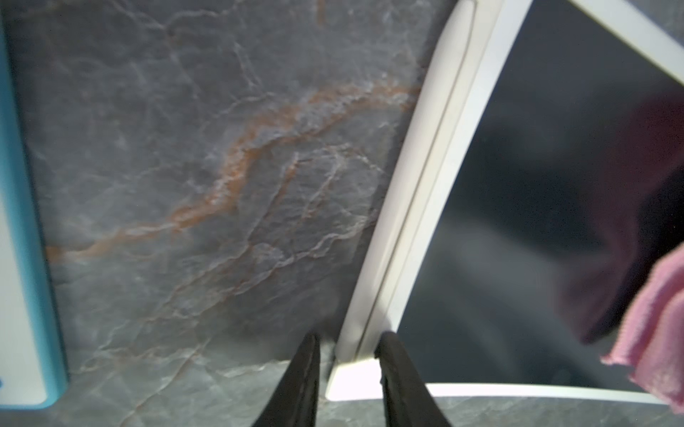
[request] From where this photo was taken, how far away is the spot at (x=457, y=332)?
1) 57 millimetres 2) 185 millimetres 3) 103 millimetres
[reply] 3
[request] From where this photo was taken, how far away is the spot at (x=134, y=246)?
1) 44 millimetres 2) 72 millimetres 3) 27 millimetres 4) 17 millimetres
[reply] 2
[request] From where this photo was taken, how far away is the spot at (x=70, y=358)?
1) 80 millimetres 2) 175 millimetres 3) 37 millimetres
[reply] 1
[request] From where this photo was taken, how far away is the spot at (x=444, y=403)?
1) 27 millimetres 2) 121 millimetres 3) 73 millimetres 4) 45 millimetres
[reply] 2
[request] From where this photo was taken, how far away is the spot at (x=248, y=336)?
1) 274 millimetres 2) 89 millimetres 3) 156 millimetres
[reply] 2
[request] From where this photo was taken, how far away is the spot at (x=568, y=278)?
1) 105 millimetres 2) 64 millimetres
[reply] 1
